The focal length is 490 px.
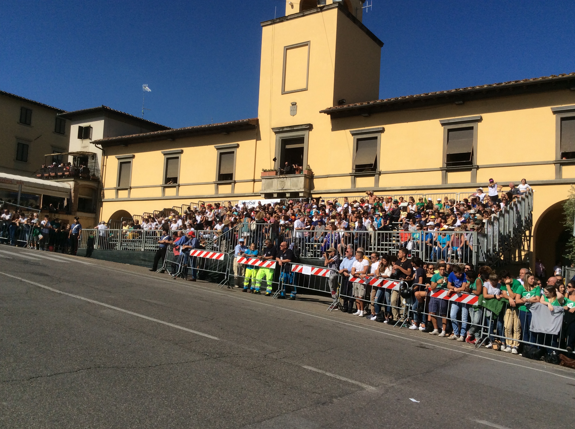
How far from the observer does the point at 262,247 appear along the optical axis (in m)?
16.8

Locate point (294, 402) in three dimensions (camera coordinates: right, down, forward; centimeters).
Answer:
(7, 200, 523)

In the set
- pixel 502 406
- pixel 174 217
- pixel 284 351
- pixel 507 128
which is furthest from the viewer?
pixel 174 217

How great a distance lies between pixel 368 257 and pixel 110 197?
81.8 feet

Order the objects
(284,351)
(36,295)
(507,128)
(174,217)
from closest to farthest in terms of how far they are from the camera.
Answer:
(284,351)
(36,295)
(507,128)
(174,217)

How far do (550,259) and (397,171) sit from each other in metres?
7.53

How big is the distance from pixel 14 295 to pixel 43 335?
3.50 meters

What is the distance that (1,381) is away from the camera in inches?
206

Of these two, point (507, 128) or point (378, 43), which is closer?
point (507, 128)

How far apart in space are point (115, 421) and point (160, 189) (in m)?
28.0

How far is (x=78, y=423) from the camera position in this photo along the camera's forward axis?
14.3 feet

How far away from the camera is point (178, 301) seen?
11.1 metres

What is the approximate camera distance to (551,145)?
18.6 m

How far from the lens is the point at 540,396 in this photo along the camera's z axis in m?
6.41

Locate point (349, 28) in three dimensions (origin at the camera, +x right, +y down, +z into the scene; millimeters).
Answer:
(3306, -9880, 25983)

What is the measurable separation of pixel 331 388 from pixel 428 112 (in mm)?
18040

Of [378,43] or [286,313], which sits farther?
[378,43]

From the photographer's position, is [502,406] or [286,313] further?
[286,313]

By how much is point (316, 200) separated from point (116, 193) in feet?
56.8

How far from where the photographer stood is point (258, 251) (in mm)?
16375

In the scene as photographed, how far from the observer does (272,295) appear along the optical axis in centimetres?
1507

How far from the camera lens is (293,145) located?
85.6ft

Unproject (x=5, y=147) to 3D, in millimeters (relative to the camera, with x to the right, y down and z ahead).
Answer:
(-25880, -6201, 45037)
